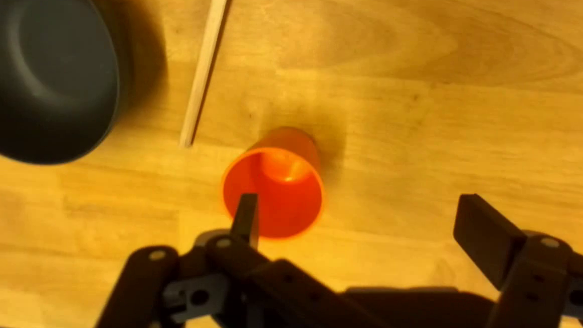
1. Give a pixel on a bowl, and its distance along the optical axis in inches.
(58, 60), 13.2 inches
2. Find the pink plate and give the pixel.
Pink plate not found
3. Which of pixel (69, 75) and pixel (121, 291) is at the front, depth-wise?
pixel (121, 291)
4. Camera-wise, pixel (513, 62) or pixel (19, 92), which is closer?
pixel (513, 62)
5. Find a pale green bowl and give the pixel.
No pale green bowl in this image
